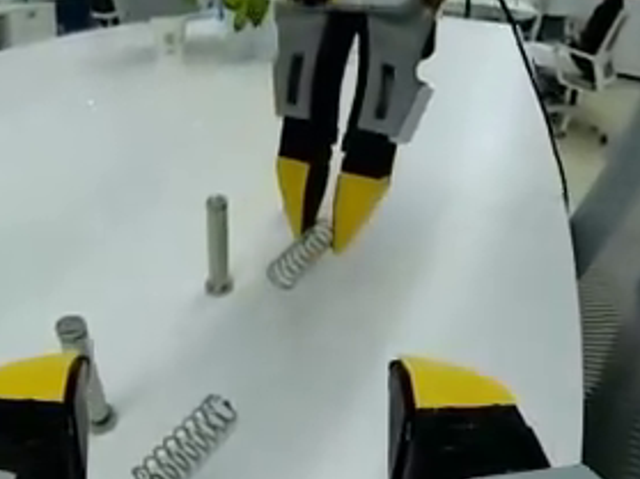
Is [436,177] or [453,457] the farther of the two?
[436,177]

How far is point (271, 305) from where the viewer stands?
271 mm

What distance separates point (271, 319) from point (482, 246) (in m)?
0.164

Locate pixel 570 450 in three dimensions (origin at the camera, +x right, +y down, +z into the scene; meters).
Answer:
(0.116, 0.102, 0.189)

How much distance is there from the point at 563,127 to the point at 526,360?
11.750 ft

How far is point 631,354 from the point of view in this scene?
233 mm

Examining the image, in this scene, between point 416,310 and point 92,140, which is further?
point 92,140

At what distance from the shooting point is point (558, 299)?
0.284 metres

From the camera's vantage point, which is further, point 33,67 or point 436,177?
point 33,67

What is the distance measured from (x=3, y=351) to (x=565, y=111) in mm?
3848

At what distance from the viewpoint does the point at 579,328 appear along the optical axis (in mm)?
260

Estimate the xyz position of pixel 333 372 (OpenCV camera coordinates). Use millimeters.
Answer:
(8, 65, 232)

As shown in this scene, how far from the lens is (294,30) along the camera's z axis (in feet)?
0.766

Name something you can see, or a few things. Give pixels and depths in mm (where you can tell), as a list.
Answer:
- gripped spring (301, 253)
- loose spring (184, 445): 186 mm

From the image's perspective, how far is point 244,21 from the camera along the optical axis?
0.789 meters

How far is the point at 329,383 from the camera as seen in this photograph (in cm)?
22.5

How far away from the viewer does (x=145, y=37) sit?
1091mm

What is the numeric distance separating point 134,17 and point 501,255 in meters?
1.419
